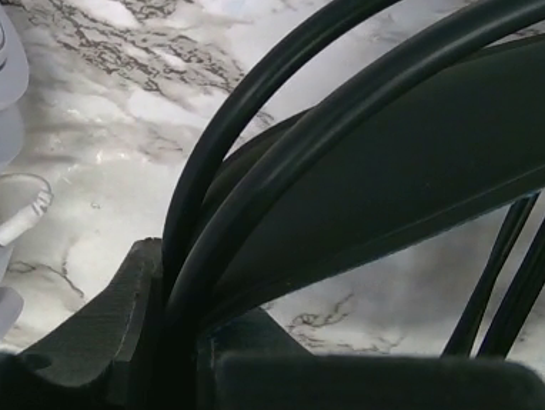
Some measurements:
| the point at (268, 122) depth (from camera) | 204 millimetres. |
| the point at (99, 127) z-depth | 197 millimetres. |
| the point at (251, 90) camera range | 105 millimetres. |
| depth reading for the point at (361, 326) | 244 millimetres. |
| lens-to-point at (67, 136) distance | 197 millimetres. |
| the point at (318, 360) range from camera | 35 millimetres. |
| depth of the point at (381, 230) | 87 millimetres. |
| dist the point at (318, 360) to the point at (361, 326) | 216 millimetres. |
